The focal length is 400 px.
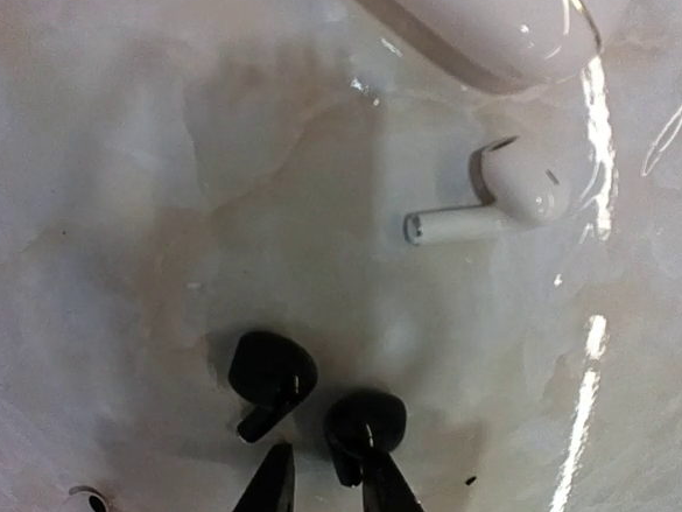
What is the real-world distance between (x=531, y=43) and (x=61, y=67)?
0.088m

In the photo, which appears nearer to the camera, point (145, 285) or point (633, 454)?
point (145, 285)

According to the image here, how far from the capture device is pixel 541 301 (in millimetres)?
84

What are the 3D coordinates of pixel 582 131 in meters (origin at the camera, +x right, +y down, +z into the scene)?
(0.052, -0.027, 0.072)

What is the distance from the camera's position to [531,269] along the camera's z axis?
0.081 meters

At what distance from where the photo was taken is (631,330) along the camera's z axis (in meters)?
0.089

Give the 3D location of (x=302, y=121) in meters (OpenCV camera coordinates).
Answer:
(-0.007, -0.024, 0.069)

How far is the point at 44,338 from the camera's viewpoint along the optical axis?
0.263 ft

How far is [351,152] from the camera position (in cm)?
7.2

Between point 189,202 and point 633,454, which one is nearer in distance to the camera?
point 189,202

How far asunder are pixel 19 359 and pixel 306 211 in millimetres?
90

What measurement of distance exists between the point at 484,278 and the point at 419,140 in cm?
3.2

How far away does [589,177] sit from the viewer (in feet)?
0.247

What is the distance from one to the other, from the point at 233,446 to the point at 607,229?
10.7 cm

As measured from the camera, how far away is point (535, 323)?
0.085 m

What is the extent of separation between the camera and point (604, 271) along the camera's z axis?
83mm

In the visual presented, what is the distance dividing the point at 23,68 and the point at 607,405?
0.178 m

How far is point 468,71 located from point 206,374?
84mm

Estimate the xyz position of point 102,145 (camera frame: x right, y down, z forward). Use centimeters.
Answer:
(-4.8, -2.2, 6.8)

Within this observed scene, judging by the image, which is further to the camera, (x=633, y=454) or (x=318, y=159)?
(x=633, y=454)

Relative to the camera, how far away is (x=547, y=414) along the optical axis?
95mm
